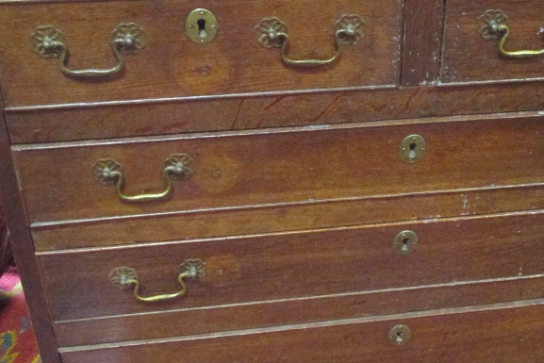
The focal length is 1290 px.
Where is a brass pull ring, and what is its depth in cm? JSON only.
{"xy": [59, 48], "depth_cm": 119.8}
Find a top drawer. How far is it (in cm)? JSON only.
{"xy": [189, 45], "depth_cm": 122.2}
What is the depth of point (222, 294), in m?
1.400
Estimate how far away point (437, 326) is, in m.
1.488
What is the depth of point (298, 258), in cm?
138.8
